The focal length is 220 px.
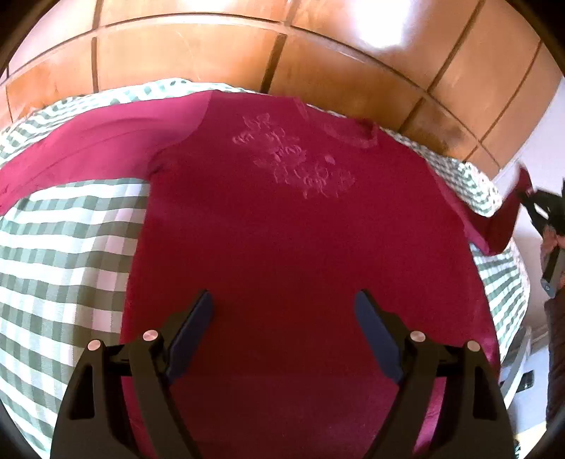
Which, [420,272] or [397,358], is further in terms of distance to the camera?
[420,272]

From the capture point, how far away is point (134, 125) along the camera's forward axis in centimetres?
18.2

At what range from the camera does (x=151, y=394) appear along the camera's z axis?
42mm

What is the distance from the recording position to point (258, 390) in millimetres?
102

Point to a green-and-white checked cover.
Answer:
(64, 247)

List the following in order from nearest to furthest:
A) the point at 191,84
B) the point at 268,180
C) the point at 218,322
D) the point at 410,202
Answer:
the point at 218,322 < the point at 268,180 < the point at 410,202 < the point at 191,84

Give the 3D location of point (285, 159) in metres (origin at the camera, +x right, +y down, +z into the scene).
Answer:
(0.004, -0.081, 0.214)

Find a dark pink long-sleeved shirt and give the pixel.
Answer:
(283, 219)

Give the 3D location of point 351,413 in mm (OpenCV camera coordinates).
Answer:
(47, 118, 105)

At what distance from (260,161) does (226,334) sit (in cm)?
15.6

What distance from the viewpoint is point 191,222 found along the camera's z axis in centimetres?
14.4

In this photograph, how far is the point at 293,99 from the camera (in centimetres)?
28.9

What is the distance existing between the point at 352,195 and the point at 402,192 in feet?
0.295

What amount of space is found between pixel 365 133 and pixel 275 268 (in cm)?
28.5

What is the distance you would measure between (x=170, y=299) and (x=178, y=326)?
43mm

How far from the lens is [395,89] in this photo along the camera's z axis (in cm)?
39.7

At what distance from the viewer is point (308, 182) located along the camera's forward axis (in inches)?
8.09

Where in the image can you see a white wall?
(544, 141)

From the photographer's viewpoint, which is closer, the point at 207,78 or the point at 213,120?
the point at 213,120

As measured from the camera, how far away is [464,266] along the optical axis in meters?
0.217
